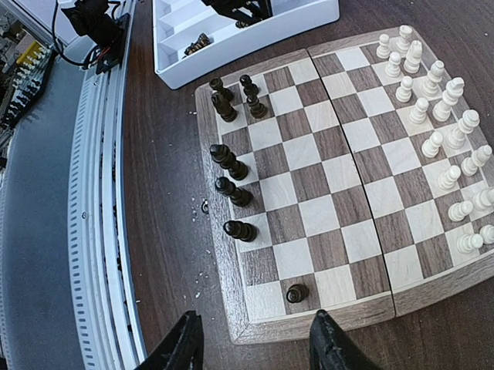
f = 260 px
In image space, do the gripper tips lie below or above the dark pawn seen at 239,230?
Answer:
below
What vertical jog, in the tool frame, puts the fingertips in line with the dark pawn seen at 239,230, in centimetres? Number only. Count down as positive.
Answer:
2.7
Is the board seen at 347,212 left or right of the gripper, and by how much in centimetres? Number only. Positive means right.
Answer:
7.8
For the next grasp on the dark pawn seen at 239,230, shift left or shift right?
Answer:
left
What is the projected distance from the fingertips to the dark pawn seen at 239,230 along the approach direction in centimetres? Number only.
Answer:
10.6
